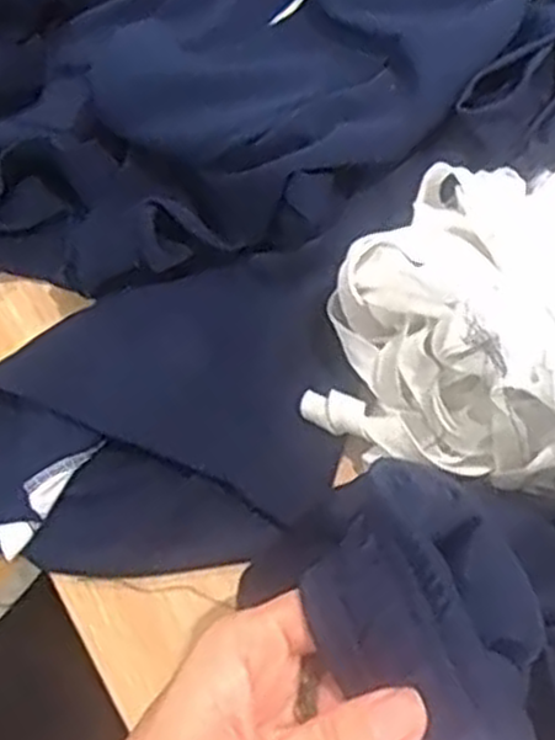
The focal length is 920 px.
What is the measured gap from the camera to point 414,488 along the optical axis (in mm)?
322

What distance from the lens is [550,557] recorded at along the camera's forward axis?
1.366ft

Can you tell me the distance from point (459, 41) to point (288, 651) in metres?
0.342

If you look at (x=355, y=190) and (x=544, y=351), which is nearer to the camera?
(x=544, y=351)

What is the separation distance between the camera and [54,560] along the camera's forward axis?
0.526 meters

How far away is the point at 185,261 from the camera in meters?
0.540

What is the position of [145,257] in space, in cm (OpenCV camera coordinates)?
(-7.7, -6.6, 53.8)

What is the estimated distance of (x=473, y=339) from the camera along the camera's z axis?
44.2cm

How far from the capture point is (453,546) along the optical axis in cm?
31.9

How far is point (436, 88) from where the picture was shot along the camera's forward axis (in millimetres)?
481

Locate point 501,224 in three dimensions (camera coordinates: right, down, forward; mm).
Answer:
(112, -72, 446)

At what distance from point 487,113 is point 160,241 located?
20.1cm

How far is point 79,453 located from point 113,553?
0.057 m

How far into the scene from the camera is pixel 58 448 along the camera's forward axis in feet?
1.729

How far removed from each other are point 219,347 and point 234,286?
0.037m

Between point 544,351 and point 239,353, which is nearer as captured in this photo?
point 544,351

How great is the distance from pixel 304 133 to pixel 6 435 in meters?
0.239

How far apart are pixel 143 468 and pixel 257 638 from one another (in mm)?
243

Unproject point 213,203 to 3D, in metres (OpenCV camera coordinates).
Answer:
(-0.037, -0.095, 0.519)

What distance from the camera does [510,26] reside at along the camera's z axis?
1.620ft

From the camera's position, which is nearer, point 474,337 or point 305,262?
point 474,337
